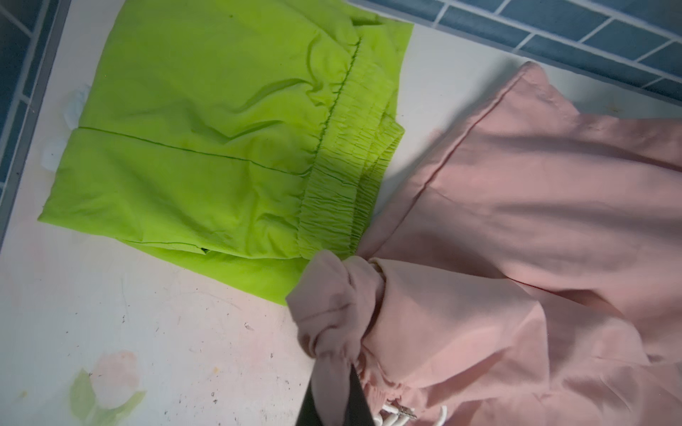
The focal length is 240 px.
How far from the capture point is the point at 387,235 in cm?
23.0

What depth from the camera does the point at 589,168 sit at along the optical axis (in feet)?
0.816

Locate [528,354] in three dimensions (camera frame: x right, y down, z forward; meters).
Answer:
(0.151, 0.090, 0.184)

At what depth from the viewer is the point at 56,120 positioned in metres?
0.222

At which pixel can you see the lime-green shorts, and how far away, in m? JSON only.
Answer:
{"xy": [206, 140], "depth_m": 0.193}

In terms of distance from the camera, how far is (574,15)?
0.910ft

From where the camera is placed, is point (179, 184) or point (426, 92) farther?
point (426, 92)

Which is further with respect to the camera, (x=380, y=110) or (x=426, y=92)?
(x=426, y=92)

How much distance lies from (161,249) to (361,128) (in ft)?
0.681

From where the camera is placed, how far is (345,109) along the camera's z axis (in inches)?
8.63

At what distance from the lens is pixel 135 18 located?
0.620ft

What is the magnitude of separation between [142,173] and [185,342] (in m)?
0.144

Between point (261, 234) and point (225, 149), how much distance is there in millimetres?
72

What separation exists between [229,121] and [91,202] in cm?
11.7

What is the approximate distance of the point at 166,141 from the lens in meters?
0.190

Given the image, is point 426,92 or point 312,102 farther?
point 426,92

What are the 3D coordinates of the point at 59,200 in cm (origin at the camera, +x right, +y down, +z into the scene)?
(-20.5, -2.1, 17.9)

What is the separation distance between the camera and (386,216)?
233mm
